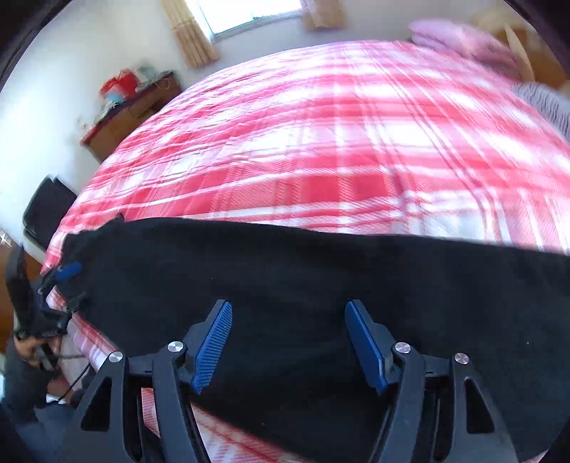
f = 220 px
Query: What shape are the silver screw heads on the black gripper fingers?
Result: Round
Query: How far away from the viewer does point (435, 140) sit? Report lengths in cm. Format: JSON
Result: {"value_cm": 18.6}
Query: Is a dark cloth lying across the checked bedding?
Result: Yes, it is
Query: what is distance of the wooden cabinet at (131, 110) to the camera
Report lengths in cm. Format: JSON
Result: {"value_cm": 137.1}
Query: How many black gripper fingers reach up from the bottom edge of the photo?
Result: Two fingers
